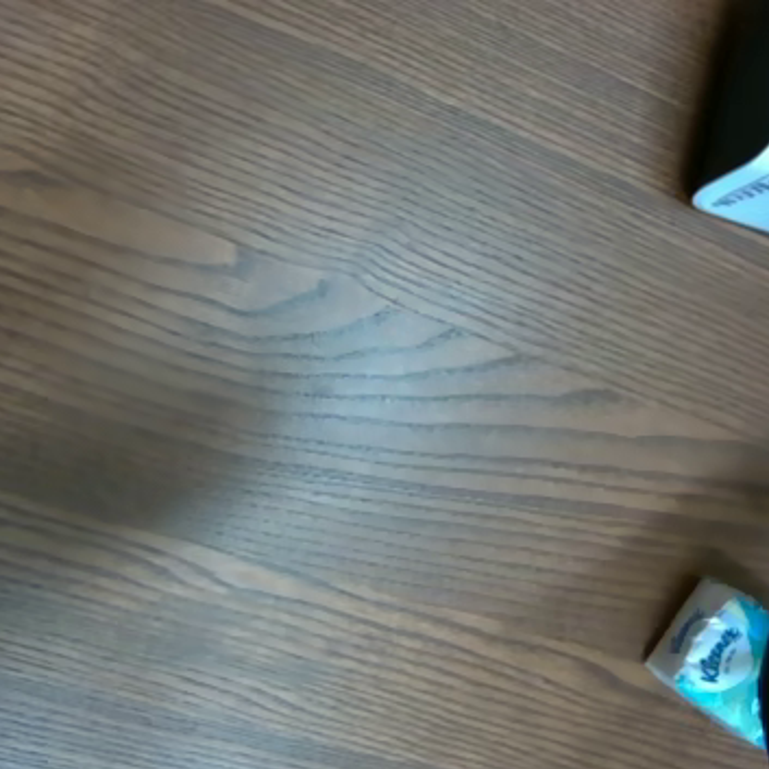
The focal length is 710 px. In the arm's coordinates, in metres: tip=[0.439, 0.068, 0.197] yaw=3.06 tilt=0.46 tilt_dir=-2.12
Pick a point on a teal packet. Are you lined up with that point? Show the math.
Teal packet: pixel (706, 654)
Going straight down, the gripper lands at: (221, 450)
Offset right in the image ≈ 0.045 m
Offset up in the image ≈ 0.002 m
Image right, in the arm's axes = (cos(yaw), sin(yaw)) = (cos(3.06), sin(3.06)) = (-0.997, 0.082)
Image up, in the arm's axes = (-sin(yaw), cos(yaw)) = (-0.082, -0.997)
Move = offset right × image right + offset up × image up = 0.045 × (-0.997, 0.082) + 0.002 × (-0.082, -0.997) = (-0.045, 0.002) m
New position = tip + move = (0.439, 0.068) + (-0.045, 0.002) = (0.394, 0.070) m
Length of the move = √((-0.045)² + 0.002²) = 0.045 m
Lined up (within 0.02 m)? 0.045 ≥ 0.02, so no
